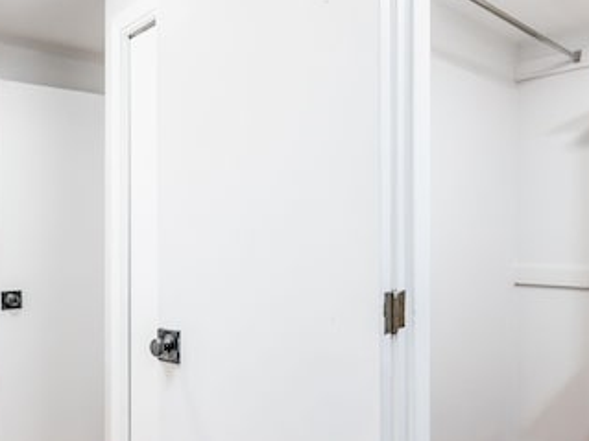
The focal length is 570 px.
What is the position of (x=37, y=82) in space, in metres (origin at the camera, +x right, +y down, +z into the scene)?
(-1.46, -0.79, 3.40)

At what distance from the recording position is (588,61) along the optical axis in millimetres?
2829

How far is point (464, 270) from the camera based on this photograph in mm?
2724

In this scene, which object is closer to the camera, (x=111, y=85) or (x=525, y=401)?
(x=111, y=85)

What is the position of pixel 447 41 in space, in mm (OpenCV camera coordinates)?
(717, -830, 2643)

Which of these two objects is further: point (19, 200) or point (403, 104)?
point (19, 200)

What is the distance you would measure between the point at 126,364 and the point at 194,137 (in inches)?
48.6

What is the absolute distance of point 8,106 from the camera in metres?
3.16

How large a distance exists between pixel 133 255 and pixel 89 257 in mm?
1223

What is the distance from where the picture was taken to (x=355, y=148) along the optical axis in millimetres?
1140

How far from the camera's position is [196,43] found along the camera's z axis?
1.55 meters

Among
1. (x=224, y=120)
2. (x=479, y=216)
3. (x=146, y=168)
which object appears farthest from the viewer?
(x=479, y=216)

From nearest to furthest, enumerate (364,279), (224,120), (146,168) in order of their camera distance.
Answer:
(364,279), (224,120), (146,168)

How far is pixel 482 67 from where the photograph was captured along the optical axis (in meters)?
2.88

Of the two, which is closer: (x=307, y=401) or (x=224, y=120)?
(x=307, y=401)

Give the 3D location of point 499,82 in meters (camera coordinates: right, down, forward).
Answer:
(1.09, -0.73, 2.99)

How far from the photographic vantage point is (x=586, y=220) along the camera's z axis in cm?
283

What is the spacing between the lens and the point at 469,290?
108 inches

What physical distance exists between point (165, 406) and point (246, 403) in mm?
390

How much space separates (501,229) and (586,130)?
0.65 m

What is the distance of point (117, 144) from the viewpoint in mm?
2417

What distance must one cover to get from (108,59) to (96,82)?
1265 millimetres

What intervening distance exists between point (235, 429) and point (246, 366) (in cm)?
16
